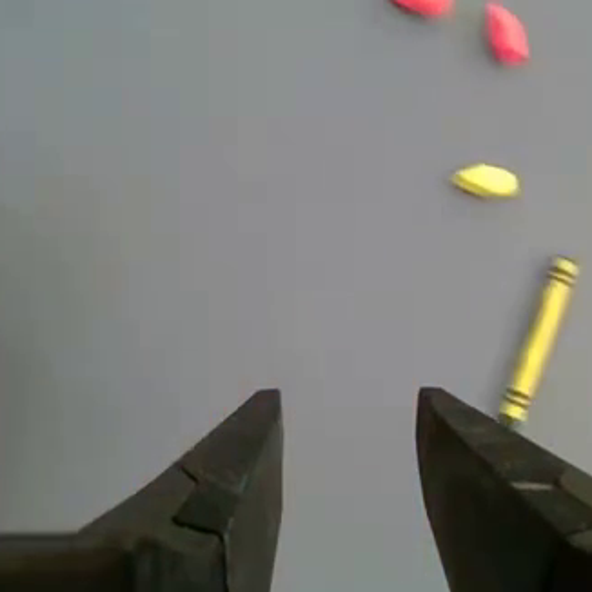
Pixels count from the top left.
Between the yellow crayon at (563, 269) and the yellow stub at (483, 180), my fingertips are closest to the yellow stub.
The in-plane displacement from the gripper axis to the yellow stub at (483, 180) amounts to 2.8 inches to the right and 1.0 inches up.
